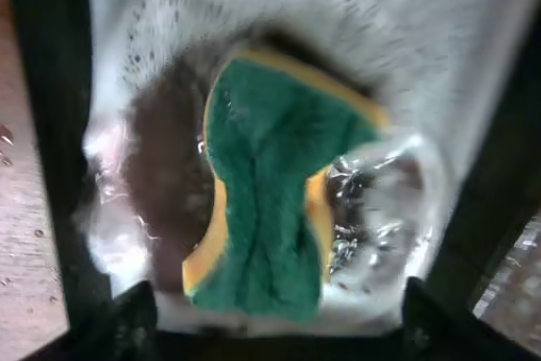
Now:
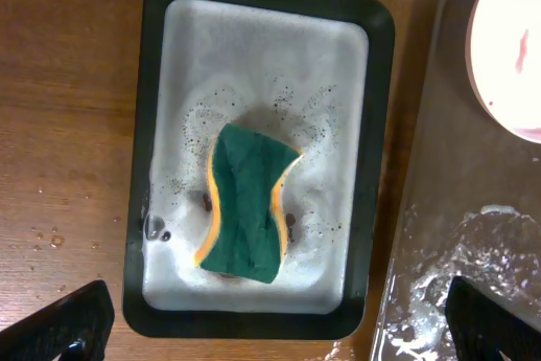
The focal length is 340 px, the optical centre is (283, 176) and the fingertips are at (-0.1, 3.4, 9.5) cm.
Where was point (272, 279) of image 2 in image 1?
[307, 317]
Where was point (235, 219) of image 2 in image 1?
[251, 229]
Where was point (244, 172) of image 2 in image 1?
[269, 157]
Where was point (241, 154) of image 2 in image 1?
[263, 123]
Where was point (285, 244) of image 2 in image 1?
[332, 266]
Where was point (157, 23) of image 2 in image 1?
out of view
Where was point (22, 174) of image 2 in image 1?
out of view
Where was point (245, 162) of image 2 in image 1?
[271, 141]
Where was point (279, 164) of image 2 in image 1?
[334, 147]
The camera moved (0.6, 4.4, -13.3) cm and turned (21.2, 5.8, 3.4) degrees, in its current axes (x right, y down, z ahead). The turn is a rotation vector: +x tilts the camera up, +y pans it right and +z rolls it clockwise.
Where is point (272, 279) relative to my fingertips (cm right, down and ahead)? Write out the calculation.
Same point in image 1: (307, 317)
Lens distortion: small
Corrected for the turn = (307, 317) rotated by (-21.2, -5.8, -3.4) degrees = (289, 499)
Parallax in y = 499 - 279 = 220 px
Pixels from centre = 499 - 176 = 323 px
Depth = (focal length · move down - pixels from centre · move ahead) / parallax = (340 · 4.4 - 323 · (-13.3)) / 220 = (1496 - (-4295.9)) / 220 = 5791.9 / 220 = 26.3 cm
Right of the camera = (x - centre x) · depth / focal length = (272 - 283) · 26.3 / 340 = -0.9 cm
Down from the camera = (y - centre y) · depth / focal length = (279 - 176) · 26.3 / 340 = 8.0 cm
From the fingertips = (right, down, depth) - fingertips = (-0.9, 8.0, 26.3) - (-0.1, 3.4, 9.5) = (-0.8, 4.6, 16.8) cm
Between the fingers? no
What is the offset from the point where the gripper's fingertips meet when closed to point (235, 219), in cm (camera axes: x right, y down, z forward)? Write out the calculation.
Same point in image 1: (251, 229)
Lens distortion: small
Corrected for the turn = (251, 229) rotated by (-21.2, -5.8, -3.4) degrees = (216, 378)
Parallax in y = 378 - 219 = 159 px
Pixels from centre = 378 - 176 = 202 px
Depth = (focal length · move down - pixels from centre · move ahead) / parallax = (340 · 4.4 - 202 · (-13.3)) / 159 = (1496 - (-2686.6)) / 159 = 4182.6 / 159 = 26.3 cm
Right of the camera = (x - centre x) · depth / focal length = (235 - 283) · 26.3 / 340 = -3.7 cm
Down from the camera = (y - centre y) · depth / focal length = (219 - 176) · 26.3 / 340 = 3.3 cm
From the fingertips = (right, down, depth) - fingertips = (-3.7, 3.3, 26.3) - (-0.1, 3.4, 9.5) = (-3.6, -0.1, 16.8) cm
Between the fingers? no
